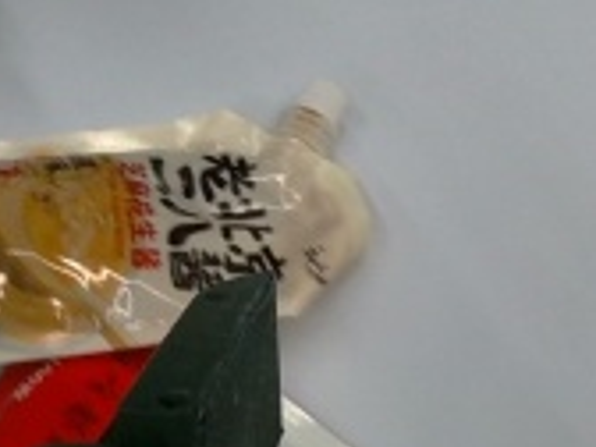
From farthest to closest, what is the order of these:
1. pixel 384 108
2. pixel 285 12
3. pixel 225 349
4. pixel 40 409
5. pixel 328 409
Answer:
pixel 285 12
pixel 384 108
pixel 328 409
pixel 40 409
pixel 225 349

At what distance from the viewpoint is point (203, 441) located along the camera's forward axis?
7.3 cm

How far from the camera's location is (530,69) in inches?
12.39

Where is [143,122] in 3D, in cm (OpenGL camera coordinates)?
(-5.3, 3.5, -28.3)

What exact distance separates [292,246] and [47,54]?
4.73 inches

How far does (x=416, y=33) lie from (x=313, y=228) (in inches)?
4.45

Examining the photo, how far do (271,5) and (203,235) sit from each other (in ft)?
0.39

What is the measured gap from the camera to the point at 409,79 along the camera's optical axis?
1.001 ft

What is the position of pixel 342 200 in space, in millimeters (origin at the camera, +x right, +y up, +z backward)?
(16, 8, -261)

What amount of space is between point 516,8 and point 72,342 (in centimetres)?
23.1

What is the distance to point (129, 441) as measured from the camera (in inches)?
2.91

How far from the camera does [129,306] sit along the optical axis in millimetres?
221

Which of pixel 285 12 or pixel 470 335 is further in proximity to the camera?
pixel 285 12

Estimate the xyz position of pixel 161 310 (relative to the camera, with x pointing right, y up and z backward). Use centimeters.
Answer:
(-3.8, -2.5, -22.3)

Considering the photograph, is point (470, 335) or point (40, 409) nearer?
point (40, 409)

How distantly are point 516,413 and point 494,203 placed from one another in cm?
7.9

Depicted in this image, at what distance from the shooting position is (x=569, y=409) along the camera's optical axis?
9.43 inches

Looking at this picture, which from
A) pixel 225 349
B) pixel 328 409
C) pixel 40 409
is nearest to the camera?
pixel 225 349

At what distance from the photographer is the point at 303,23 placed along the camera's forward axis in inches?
12.40

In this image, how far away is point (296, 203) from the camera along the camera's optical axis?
0.26m

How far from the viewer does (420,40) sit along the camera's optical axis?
0.32 metres

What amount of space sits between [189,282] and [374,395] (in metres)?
0.07

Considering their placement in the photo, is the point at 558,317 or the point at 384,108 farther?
the point at 384,108
